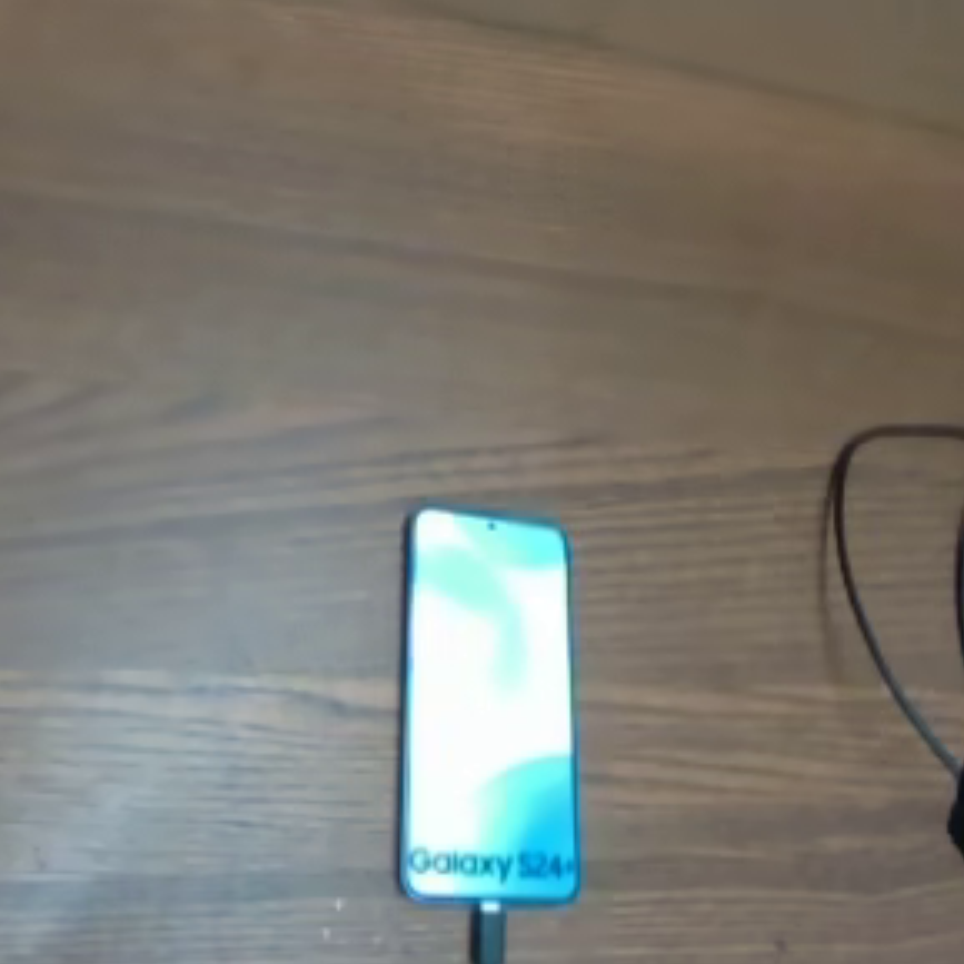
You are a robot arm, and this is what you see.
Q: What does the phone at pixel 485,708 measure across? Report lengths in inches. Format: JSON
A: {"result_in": 2.9}
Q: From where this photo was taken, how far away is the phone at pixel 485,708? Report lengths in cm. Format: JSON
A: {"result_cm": 44.5}
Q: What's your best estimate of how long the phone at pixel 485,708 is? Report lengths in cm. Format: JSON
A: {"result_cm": 15.5}
